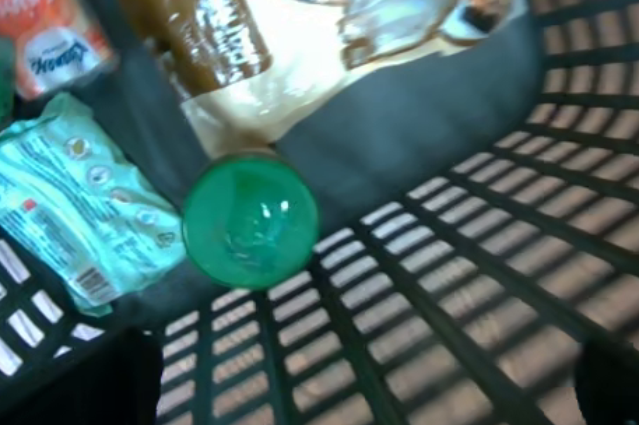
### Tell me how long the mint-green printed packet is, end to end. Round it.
11 cm

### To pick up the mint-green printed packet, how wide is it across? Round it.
7 cm

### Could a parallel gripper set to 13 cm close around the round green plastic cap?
Yes

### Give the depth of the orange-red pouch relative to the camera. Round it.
23 cm

